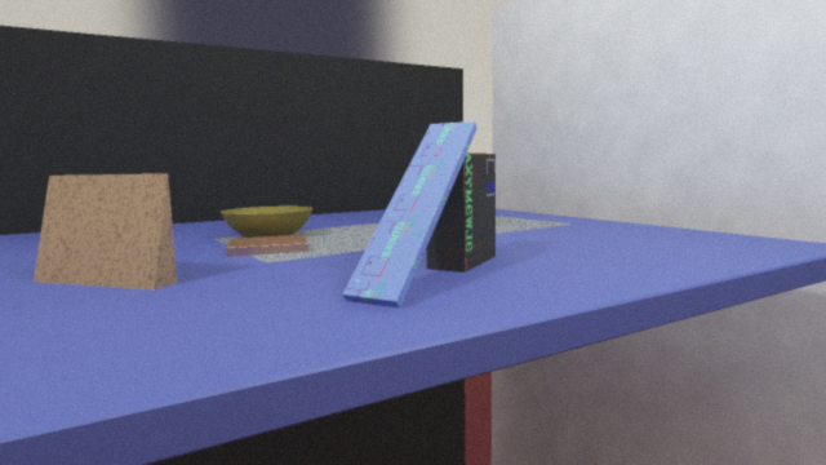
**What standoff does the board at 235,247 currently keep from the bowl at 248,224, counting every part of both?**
Roughly 1 in.

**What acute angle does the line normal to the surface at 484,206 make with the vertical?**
Roughly 90°.

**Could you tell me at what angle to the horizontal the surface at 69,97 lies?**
Roughly 90°.

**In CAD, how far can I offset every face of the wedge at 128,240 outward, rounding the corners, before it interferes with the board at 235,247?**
Roughly 5 in.

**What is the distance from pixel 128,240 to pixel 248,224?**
Roughly 10 in.

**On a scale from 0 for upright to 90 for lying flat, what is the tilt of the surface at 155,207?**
Roughly 15°.

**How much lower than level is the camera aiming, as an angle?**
Roughly 8°.

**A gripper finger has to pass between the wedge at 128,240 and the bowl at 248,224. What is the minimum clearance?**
Roughly 9 in.

